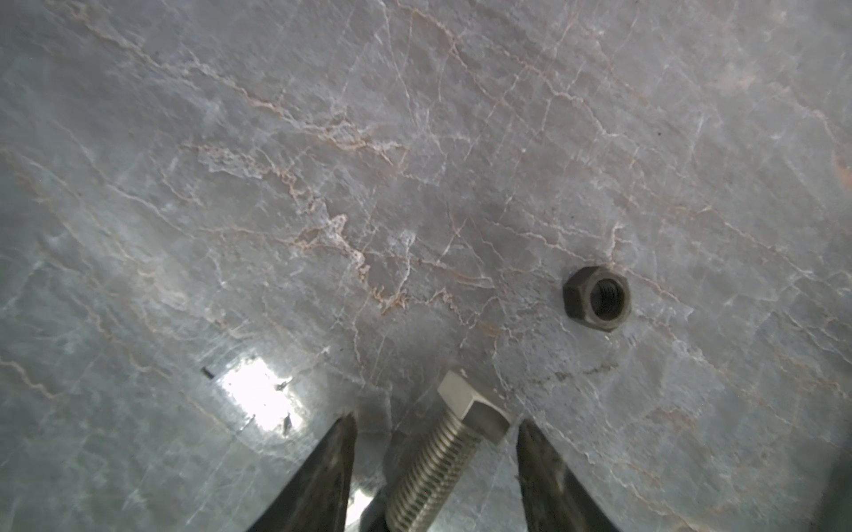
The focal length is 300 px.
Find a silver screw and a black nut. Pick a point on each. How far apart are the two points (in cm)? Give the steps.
Silver screw: at (443, 460), depth ≈ 9.3 cm
Black nut: at (596, 298), depth ≈ 11.6 cm
Gap across the image ≈ 7.5 cm
Depth gap = 11.6 − 9.3 = 2.3 cm
Total distance = √(gap across the image² + depth gap²) = √(7.5² + 2.3²) = 7.8 cm
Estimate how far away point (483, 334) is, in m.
0.113
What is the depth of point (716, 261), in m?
0.133
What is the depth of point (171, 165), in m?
0.097
